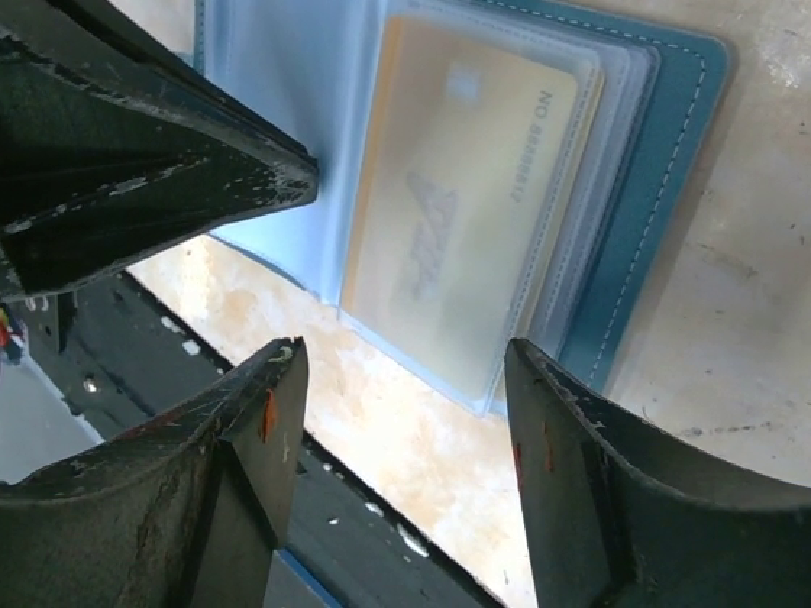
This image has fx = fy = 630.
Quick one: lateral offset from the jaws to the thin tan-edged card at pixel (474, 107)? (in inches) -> 0.7 inches right
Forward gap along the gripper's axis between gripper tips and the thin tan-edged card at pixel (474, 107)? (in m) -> 0.041 meters
